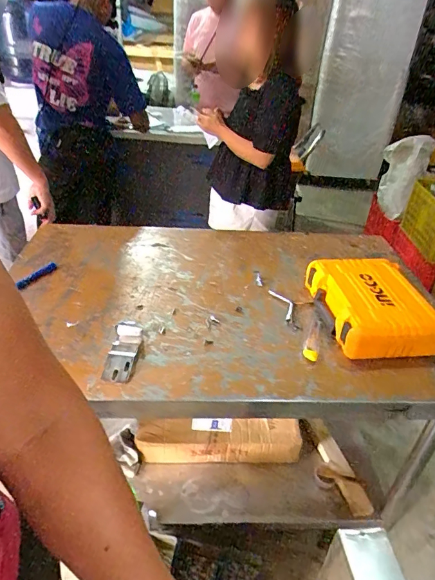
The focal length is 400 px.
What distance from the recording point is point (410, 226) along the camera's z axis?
92.21 inches

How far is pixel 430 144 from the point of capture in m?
2.25

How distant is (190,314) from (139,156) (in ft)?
4.71

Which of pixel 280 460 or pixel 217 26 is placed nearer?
pixel 280 460

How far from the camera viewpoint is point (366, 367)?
91.5 centimetres

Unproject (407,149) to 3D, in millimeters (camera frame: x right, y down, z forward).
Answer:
(1108, -822, 2361)

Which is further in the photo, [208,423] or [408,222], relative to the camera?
[408,222]

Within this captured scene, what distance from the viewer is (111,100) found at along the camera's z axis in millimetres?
2052

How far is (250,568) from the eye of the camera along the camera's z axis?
1150 mm

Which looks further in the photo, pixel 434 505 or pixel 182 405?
pixel 434 505

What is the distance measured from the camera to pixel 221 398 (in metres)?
0.80

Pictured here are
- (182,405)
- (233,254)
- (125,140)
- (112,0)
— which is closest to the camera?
(182,405)

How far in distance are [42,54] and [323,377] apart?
168.2 cm

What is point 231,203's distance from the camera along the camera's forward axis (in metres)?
1.68

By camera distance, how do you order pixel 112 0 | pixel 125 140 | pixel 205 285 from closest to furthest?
pixel 205 285 → pixel 112 0 → pixel 125 140

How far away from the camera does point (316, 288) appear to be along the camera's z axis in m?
1.04

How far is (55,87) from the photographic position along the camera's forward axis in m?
1.72

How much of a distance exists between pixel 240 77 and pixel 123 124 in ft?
2.35

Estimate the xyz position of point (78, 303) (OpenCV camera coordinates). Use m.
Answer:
(-0.352, 0.035, 1.025)

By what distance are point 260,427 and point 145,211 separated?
141.4 centimetres

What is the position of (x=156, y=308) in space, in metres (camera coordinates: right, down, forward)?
(-0.157, 0.048, 1.029)

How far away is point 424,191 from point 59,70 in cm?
179.8

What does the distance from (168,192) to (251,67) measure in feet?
2.94
